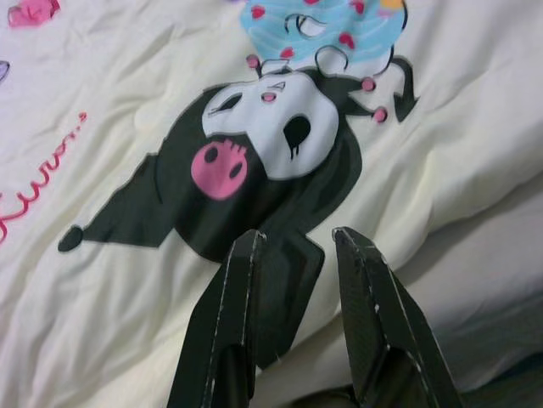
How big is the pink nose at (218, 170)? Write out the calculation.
Physical size: about 3.9 cm
Edges: (207, 195), (232, 142)
Size in pixels = sqrt((232 - 207)^2 + (195 - 142)^2) = 59 px
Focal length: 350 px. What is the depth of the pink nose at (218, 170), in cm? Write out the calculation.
Distance from the camera = focal length * physical size / size in pixels = 350 * 3.9 / 59 = 23.1 cm
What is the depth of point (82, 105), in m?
0.327
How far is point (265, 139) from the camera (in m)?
0.224
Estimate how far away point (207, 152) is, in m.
0.226
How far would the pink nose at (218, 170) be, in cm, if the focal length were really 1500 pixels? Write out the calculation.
Distance from the camera = focal length * physical size / size in pixels = 1500 * 3.9 / 59 = 99.2 cm
